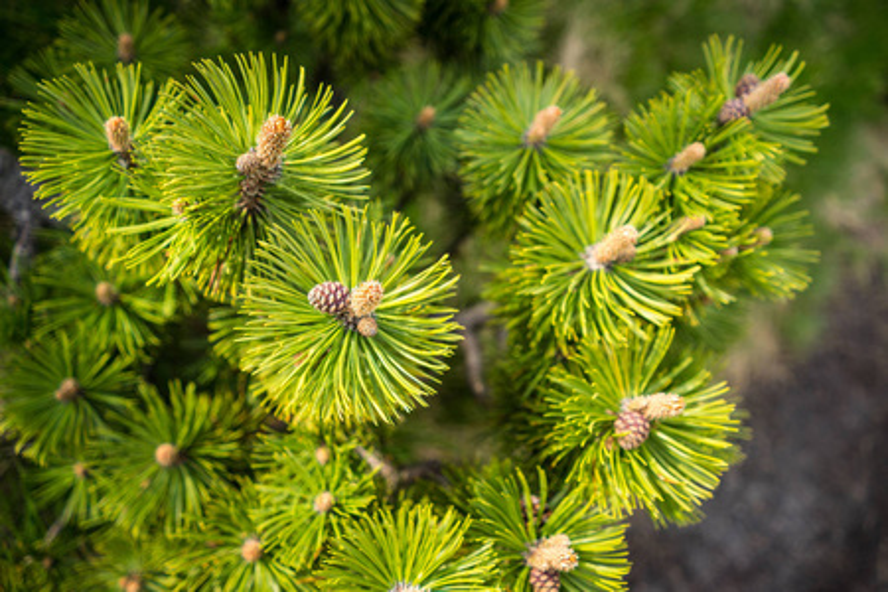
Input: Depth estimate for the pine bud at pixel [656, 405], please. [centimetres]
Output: 25.7
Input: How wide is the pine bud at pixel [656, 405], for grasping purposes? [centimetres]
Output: 1.0
